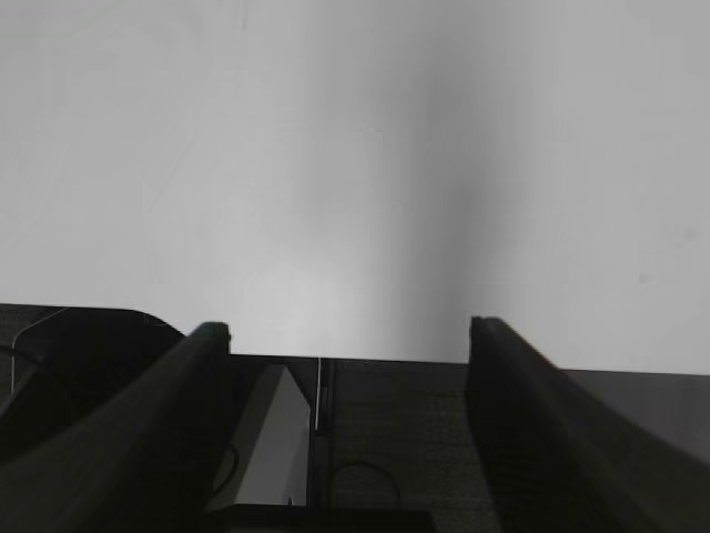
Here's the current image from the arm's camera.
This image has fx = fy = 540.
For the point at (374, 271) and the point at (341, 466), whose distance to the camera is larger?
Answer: The point at (341, 466)
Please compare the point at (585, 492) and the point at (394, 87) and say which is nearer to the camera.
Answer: The point at (585, 492)
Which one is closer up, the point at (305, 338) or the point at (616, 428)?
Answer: The point at (616, 428)
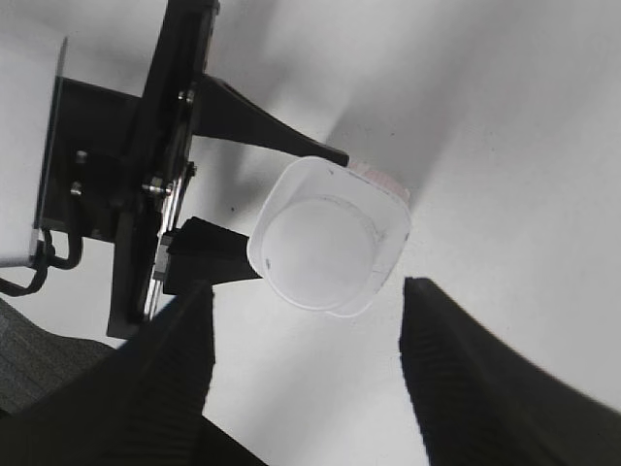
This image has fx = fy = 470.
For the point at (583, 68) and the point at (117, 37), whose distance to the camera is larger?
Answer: The point at (117, 37)
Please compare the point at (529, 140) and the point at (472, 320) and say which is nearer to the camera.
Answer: The point at (472, 320)
